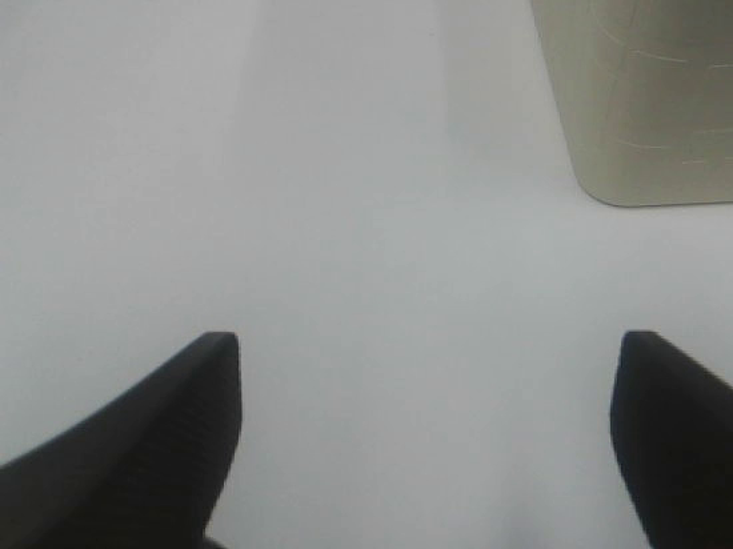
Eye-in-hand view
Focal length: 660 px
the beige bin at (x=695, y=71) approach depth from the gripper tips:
0.243m
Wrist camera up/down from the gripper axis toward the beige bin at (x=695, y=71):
up
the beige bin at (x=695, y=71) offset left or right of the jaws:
0.143m right
